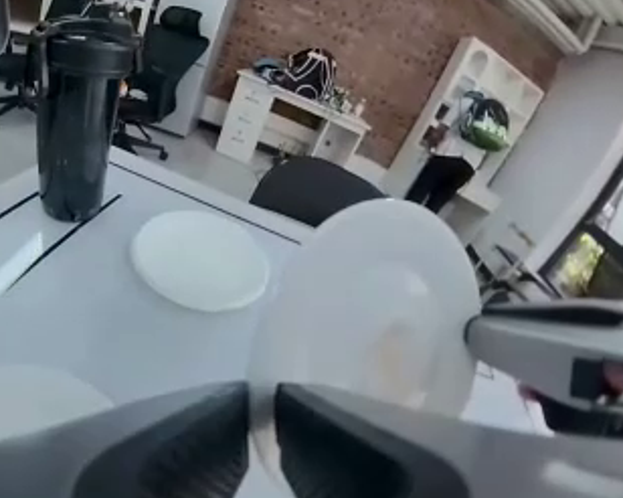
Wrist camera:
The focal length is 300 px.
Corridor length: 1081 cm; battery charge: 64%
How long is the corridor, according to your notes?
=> The corridor is 1081 cm long.
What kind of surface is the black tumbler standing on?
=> It is standing on a white tabletop with dark lines across it.
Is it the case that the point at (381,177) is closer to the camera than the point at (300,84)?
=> No
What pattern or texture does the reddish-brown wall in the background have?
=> Exposed brickwork
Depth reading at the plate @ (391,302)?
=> 15 centimeters
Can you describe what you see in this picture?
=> A white plate is held up by a gripper over a white table with more white round pieces and a black tumbler, in an office-like room with chairs, a desk and shelves.
